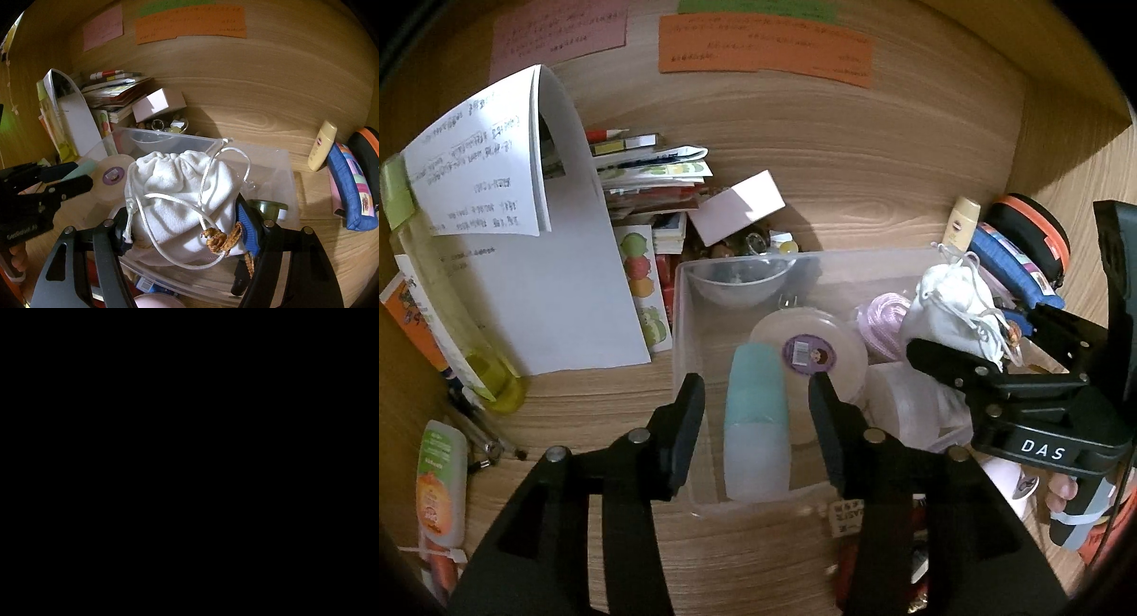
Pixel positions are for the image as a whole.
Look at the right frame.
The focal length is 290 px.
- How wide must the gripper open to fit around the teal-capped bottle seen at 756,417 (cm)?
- Side to side, the width of the teal-capped bottle seen at 756,417 is about 2.4 cm.
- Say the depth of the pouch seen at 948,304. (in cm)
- From where the picture was taken, the pouch seen at 948,304 is about 12.8 cm away.
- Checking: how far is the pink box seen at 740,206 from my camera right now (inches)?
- Measured from the camera, the pink box seen at 740,206 is 8.4 in away.
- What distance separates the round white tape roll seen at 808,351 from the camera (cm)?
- From where the picture was taken, the round white tape roll seen at 808,351 is about 15.1 cm away.
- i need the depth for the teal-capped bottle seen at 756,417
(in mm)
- The camera is separated from the teal-capped bottle seen at 756,417 by 101 mm.
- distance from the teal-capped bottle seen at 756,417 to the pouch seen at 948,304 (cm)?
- The distance of the teal-capped bottle seen at 756,417 from the pouch seen at 948,304 is about 11.1 cm.
